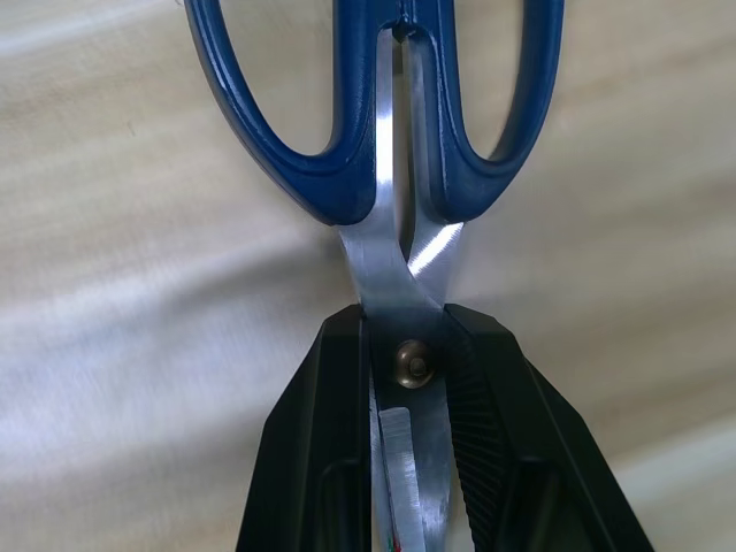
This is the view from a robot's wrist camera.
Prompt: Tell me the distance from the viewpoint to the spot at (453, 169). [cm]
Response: Roughly 9.2 cm

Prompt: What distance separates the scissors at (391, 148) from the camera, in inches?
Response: Roughly 3.7 in

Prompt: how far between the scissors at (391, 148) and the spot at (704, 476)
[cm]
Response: Roughly 11.2 cm

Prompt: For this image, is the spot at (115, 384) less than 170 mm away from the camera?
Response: Yep

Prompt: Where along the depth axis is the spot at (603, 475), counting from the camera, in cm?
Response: Roughly 6.0 cm

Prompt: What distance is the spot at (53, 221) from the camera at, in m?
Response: Roughly 0.101 m

